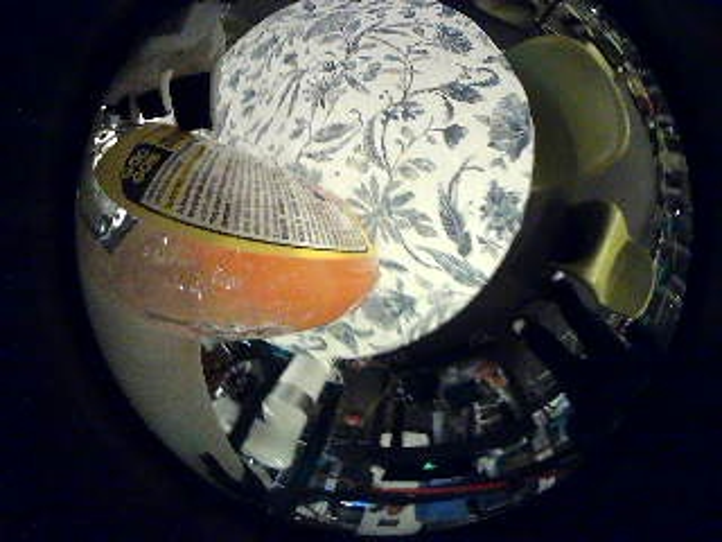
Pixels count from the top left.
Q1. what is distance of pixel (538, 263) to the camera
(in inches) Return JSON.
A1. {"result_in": 39.0}

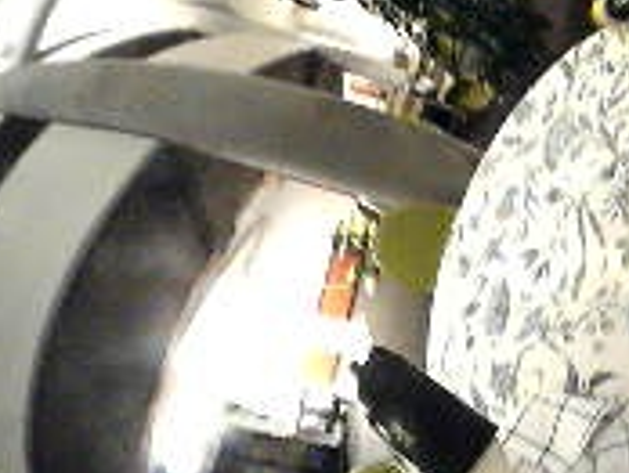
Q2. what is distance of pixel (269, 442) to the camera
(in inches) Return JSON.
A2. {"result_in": 129.8}

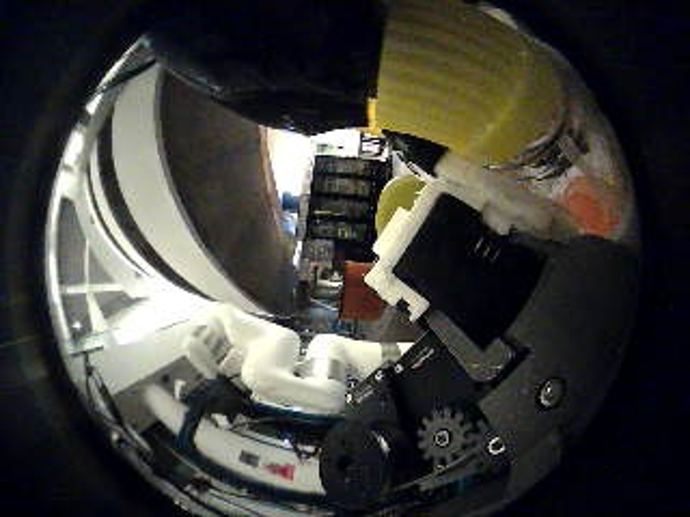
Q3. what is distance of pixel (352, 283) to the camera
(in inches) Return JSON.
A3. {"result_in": 101.7}

